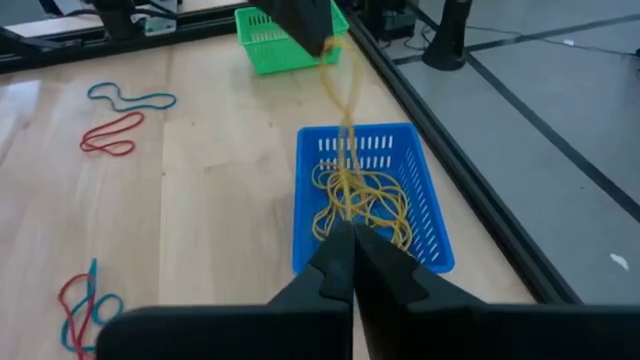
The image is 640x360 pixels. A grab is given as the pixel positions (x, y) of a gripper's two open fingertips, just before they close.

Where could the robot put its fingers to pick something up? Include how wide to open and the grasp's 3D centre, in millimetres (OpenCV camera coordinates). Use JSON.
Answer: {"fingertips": [[323, 104], [360, 95]], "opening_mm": 52, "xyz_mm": [28, -109, 429]}

